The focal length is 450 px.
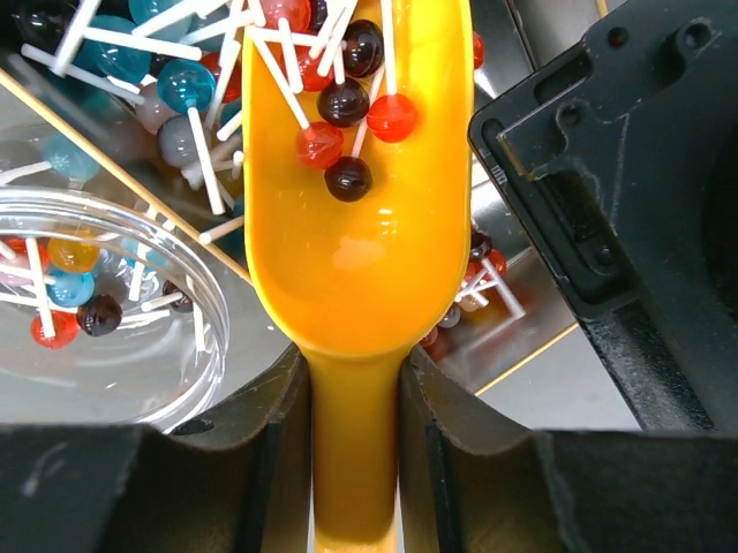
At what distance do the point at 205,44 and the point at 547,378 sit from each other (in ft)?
0.855

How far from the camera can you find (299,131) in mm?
133

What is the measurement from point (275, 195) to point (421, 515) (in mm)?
90

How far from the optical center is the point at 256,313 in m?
0.194

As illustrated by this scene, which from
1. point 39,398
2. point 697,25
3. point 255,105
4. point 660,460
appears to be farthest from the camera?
point 39,398

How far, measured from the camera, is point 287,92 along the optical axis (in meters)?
0.126

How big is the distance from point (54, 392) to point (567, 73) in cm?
21.6

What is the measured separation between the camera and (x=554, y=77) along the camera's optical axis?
0.084 m

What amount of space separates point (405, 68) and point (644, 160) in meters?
0.079

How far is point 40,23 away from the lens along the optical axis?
0.117m

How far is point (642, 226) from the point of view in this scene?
7.3 cm

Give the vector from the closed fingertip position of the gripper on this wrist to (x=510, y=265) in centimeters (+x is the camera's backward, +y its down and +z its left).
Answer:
(-6.9, -2.7, -7.2)

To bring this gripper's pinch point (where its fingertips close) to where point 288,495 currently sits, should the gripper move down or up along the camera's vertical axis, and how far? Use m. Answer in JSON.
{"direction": "down", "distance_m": 0.020}

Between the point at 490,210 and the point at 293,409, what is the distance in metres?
0.141

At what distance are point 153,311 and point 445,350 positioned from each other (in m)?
0.125

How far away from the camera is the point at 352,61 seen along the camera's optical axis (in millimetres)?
129

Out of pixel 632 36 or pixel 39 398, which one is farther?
pixel 39 398

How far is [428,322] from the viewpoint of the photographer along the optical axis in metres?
0.116

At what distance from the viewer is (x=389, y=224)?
13.6 cm

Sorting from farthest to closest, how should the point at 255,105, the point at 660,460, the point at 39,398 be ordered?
the point at 39,398 > the point at 255,105 > the point at 660,460

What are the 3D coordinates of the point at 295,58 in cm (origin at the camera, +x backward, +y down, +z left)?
(-12.3, -6.1, 2.0)

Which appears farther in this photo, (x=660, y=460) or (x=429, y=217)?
(x=429, y=217)

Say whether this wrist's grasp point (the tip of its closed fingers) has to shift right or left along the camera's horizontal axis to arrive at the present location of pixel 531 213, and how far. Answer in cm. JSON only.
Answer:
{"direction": "right", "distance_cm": 3.9}

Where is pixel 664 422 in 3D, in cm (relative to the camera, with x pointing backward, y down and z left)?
(-9.8, 3.1, -6.5)

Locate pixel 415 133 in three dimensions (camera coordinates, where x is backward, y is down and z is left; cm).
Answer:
(-13.2, -4.3, -1.4)

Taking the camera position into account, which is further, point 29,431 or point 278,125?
point 278,125

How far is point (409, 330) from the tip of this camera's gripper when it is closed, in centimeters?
3.7
